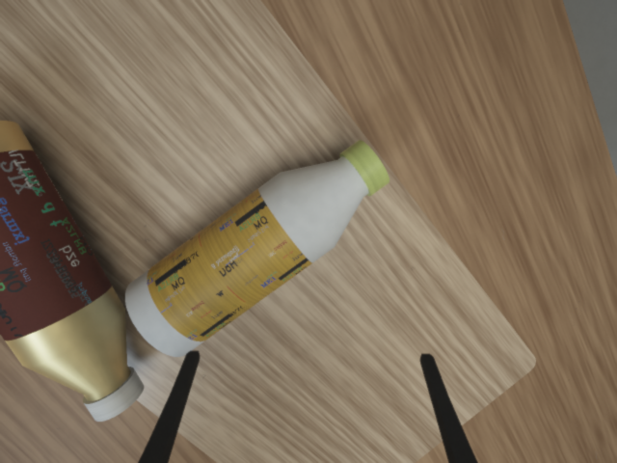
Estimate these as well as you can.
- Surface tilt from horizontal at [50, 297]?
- 33 degrees
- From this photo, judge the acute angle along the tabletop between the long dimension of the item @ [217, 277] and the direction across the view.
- 36 degrees
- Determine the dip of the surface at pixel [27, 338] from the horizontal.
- 6 degrees
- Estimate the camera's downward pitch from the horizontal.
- 75 degrees
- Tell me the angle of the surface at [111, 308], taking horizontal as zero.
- 83 degrees
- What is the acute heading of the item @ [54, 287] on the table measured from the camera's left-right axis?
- 69 degrees
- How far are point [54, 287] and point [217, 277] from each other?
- 0.08 m
